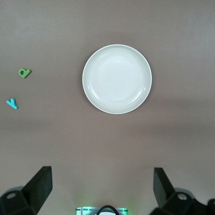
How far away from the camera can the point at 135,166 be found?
0.594 m

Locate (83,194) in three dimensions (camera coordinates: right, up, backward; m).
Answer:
(-0.087, -0.318, -0.632)

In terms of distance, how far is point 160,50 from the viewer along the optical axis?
1.609ft

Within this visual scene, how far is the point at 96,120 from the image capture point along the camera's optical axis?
1.814 feet

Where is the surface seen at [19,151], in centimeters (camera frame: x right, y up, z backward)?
(-29.4, -14.8, -59.0)

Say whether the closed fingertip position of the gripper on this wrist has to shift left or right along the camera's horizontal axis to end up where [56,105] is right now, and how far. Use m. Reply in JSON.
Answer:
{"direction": "left", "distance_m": 0.155}

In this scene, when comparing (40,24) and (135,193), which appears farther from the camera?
(135,193)

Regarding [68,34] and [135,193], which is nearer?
[68,34]

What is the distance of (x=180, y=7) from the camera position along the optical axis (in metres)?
0.459

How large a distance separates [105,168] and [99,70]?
0.333 meters

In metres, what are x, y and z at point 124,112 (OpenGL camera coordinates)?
(0.053, -0.014, -0.523)

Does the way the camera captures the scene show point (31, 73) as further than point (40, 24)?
Yes

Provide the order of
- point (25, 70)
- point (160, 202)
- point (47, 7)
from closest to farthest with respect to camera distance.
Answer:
point (160, 202)
point (47, 7)
point (25, 70)

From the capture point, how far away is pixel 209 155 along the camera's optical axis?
57.5 cm

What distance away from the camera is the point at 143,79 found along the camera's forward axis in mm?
502

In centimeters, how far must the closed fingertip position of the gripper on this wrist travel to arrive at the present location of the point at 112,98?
37.5

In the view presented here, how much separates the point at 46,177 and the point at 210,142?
58.1 cm

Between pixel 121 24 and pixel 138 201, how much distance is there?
0.604 meters

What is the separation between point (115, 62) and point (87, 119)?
7.74 inches

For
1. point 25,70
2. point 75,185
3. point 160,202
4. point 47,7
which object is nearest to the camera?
point 160,202

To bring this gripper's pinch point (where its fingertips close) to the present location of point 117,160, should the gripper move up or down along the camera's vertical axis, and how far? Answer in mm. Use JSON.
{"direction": "down", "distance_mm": 121}

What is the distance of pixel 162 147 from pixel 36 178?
50.8cm

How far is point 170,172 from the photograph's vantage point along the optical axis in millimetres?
596

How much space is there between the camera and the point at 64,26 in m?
0.480

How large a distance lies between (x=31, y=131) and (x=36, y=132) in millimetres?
16

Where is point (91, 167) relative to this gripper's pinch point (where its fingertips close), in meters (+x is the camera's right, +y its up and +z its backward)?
(-0.050, -0.146, -0.435)

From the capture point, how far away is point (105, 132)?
563 millimetres
